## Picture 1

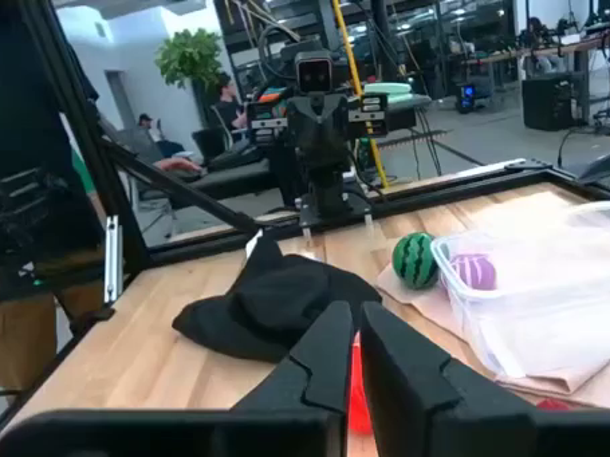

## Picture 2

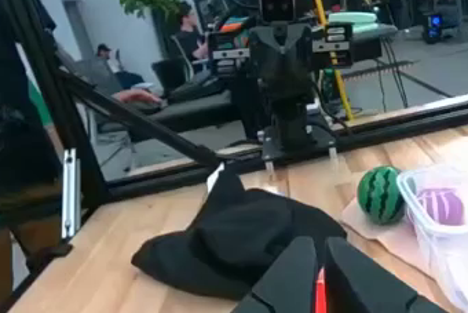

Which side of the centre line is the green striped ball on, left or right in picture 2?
right

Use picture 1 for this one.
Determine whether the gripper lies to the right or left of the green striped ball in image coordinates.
left

